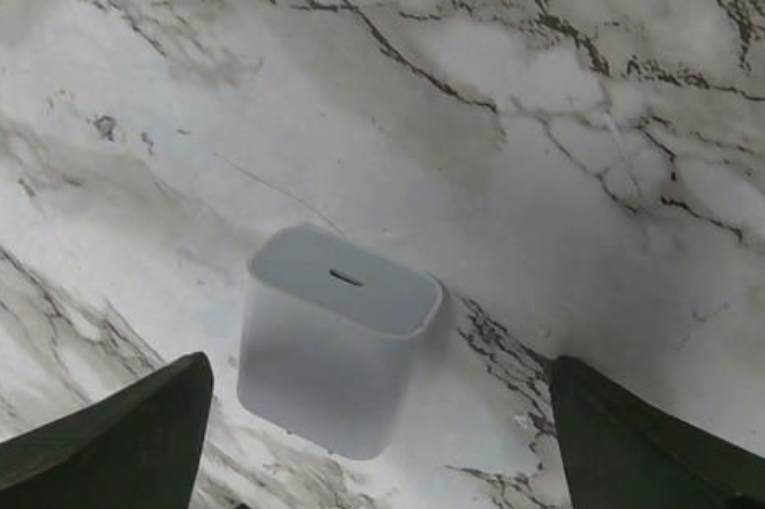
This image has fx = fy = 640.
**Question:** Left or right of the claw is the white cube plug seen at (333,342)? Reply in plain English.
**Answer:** The lateral correction needed for the white cube plug seen at (333,342) is to the left.

